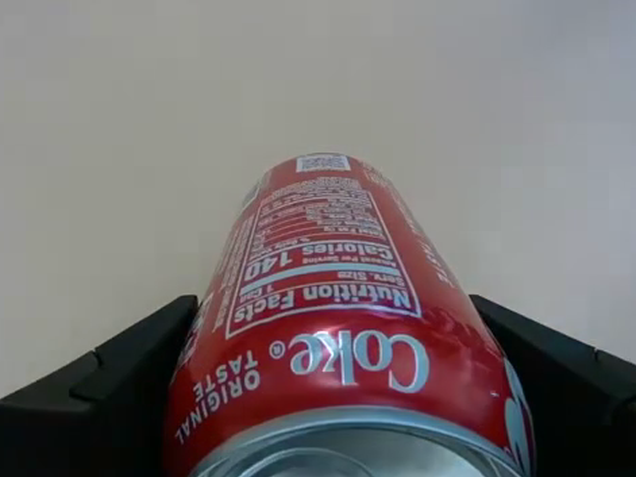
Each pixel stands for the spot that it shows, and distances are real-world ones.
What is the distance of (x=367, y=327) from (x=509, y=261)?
0.867 feet

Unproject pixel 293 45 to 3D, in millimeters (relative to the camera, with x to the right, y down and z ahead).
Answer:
(-14, -110, 248)

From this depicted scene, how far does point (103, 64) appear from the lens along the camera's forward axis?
8.25 inches

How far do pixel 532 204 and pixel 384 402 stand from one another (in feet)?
0.943

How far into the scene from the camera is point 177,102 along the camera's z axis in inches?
8.78

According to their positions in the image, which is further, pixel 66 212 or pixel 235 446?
pixel 66 212

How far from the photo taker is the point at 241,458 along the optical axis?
64 mm

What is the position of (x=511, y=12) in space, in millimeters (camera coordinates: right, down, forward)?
(132, -155, 307)

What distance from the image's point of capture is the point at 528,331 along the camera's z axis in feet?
0.283

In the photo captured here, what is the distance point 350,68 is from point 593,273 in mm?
235

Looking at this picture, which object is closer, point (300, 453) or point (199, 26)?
point (300, 453)

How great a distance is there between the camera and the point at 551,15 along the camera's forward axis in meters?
0.321

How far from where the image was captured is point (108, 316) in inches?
8.13

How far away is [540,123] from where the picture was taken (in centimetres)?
31.6

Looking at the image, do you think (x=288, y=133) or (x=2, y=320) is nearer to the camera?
(x=2, y=320)

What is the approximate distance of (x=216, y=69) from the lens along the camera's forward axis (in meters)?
0.231

